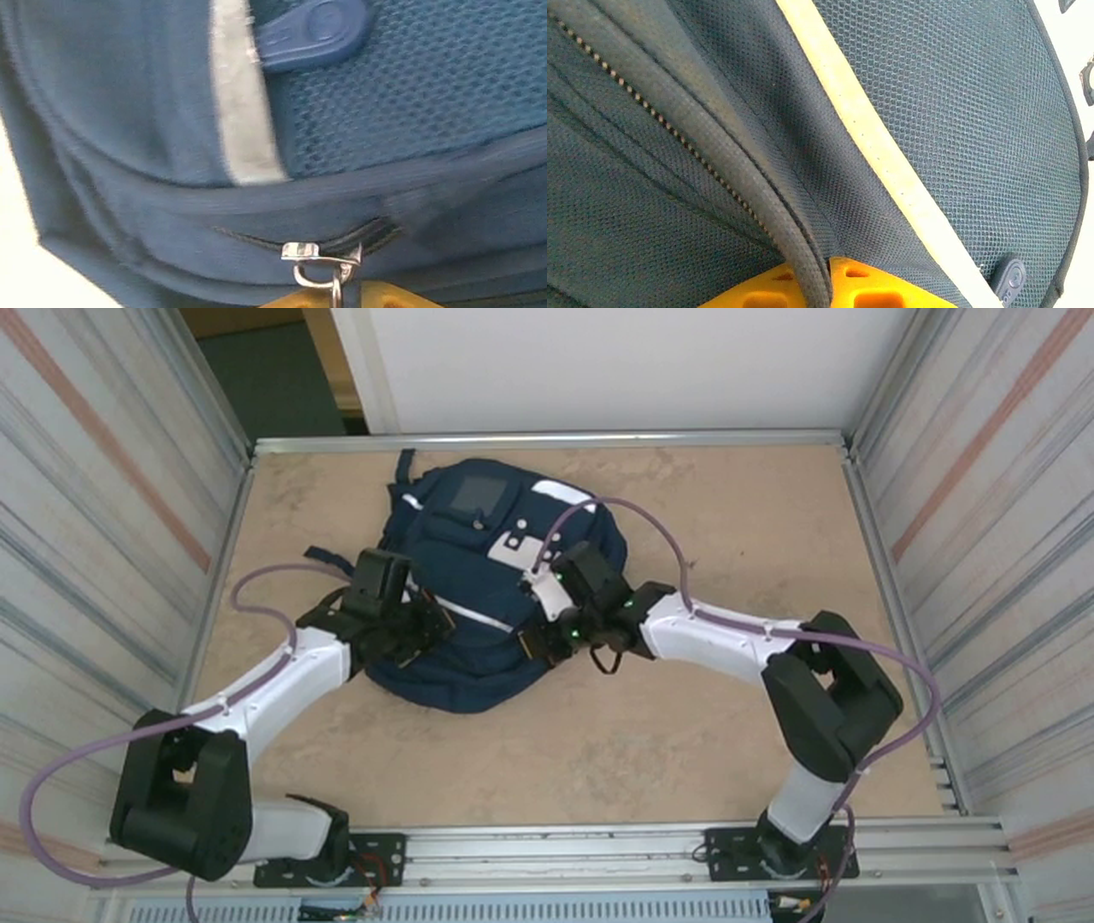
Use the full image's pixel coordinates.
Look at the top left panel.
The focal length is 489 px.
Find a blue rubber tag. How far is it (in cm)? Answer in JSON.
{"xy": [312, 31], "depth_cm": 8.8}
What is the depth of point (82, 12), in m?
0.120
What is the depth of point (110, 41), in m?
0.119
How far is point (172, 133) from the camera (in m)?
0.106
